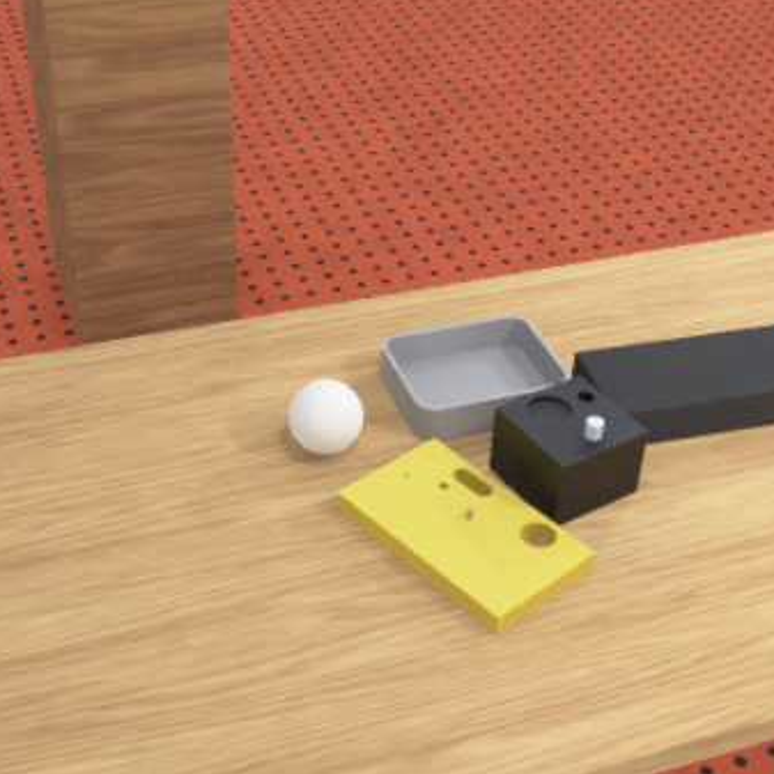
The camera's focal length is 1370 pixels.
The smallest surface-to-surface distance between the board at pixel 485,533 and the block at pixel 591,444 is 0.4 inches.
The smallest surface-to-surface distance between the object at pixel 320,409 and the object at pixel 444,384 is 1.9 inches.
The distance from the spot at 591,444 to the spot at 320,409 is 9.3 inches.
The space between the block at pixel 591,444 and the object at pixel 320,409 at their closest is 4.6 inches.
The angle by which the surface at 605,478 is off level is 90 degrees.
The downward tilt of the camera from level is 37 degrees.
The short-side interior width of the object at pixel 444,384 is 4.5 inches.
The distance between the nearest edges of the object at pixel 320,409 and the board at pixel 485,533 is 1.6 inches.
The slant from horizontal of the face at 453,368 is 1 degree.
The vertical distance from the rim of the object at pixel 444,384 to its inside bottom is 1.3 inches.
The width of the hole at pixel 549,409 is 1.5 inches.
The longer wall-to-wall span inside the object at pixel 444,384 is 5.8 inches.
